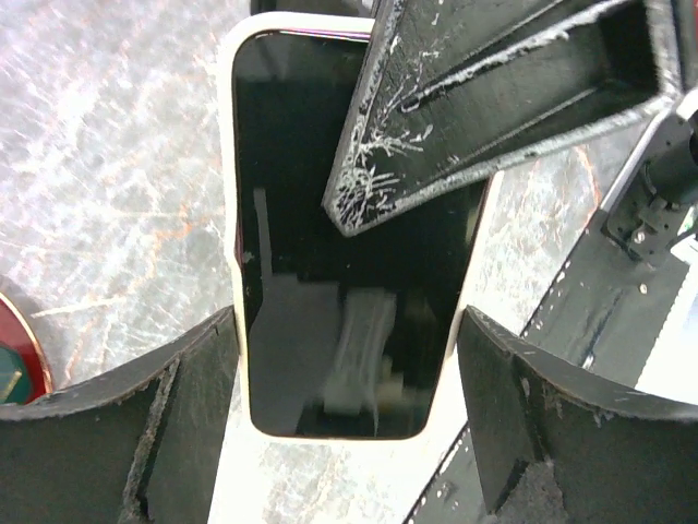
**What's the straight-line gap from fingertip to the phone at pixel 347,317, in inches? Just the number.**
0.6

